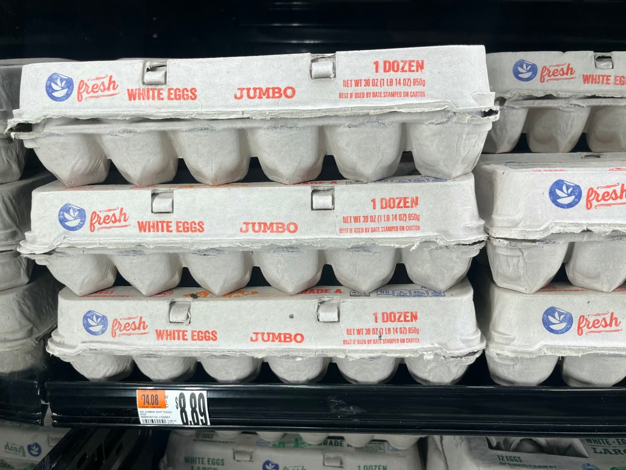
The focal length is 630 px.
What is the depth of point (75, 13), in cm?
52.2
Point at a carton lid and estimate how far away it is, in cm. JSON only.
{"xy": [261, 87], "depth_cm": 39.5}
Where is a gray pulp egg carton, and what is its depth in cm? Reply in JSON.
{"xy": [260, 113], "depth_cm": 39.3}
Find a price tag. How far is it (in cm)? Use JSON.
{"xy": [172, 407], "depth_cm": 45.6}
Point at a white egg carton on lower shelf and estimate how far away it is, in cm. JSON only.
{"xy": [269, 332], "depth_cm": 44.0}
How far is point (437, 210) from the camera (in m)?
0.409
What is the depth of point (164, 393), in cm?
45.7
